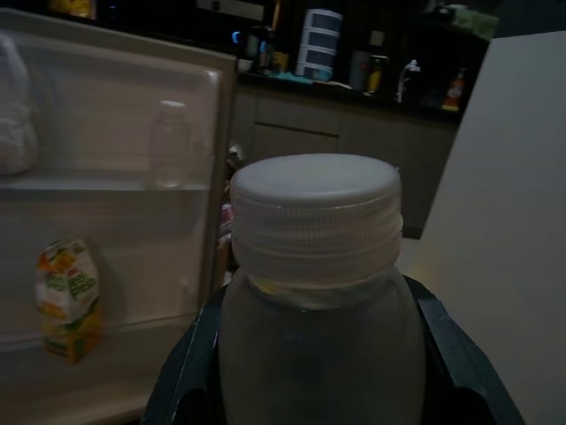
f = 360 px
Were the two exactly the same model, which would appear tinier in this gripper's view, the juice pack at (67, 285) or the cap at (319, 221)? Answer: the juice pack
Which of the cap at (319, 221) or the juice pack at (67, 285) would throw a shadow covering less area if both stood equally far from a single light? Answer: the cap
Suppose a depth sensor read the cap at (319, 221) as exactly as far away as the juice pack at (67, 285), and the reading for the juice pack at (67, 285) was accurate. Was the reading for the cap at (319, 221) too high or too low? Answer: too high
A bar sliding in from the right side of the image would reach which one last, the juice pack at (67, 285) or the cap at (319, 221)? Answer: the juice pack
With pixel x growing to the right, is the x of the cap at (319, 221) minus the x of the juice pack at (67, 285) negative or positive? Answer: positive
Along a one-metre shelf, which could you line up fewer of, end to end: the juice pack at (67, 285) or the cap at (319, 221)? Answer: the juice pack
